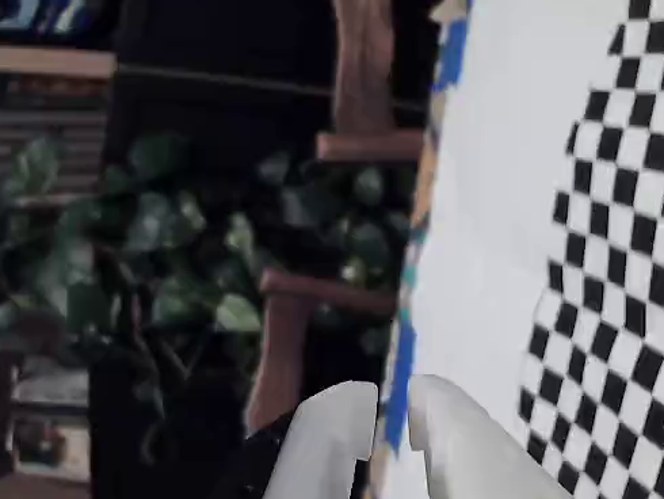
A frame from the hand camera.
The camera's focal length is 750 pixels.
The spot at column 25, row 164 appears at a camera distance of 1052 mm.
The estimated depth of the spot at column 412, row 308 from the camera is 629 mm.
From the camera's viewpoint, the farther of the spot at column 91, row 426 and the spot at column 447, row 143 is the spot at column 91, row 426.
Along the camera's viewing axis, the spot at column 77, row 99 is 1230 mm out.
The photo places the spot at column 68, row 71 at a depth of 1143 mm.
